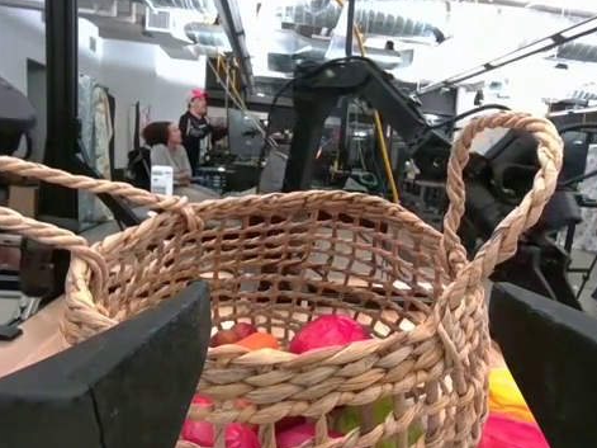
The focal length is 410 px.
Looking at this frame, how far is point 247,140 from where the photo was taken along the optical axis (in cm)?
419.2

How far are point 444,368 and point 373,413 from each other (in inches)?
1.28

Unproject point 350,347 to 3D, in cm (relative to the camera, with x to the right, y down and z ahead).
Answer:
(2.0, 4.6, 15.4)

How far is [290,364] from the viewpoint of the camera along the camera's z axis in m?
0.152

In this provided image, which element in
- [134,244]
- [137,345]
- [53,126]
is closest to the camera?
[137,345]

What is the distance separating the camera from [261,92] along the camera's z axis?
18.125 ft

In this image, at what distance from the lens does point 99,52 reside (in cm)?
546.7

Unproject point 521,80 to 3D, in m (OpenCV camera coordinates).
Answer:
(2.970, -1.903, 5.305)

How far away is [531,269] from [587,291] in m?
4.333

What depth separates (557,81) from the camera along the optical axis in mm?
5265

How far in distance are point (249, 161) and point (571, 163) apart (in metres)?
3.509

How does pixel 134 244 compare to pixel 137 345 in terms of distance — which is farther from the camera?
pixel 134 244

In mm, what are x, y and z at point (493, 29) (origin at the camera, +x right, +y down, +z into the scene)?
(2281, -2261, 4672)

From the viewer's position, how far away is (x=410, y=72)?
5.395 m

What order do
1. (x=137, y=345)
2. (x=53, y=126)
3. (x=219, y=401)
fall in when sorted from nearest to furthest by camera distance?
1. (x=137, y=345)
2. (x=219, y=401)
3. (x=53, y=126)

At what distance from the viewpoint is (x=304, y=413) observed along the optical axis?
0.494ft

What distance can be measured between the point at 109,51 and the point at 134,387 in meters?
6.332

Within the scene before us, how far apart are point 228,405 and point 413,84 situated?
19.097ft

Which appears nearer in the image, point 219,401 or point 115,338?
point 115,338

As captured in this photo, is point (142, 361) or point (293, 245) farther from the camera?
point (293, 245)

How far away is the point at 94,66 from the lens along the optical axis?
5.487 meters

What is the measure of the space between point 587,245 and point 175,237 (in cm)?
601.2

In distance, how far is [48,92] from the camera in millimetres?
667
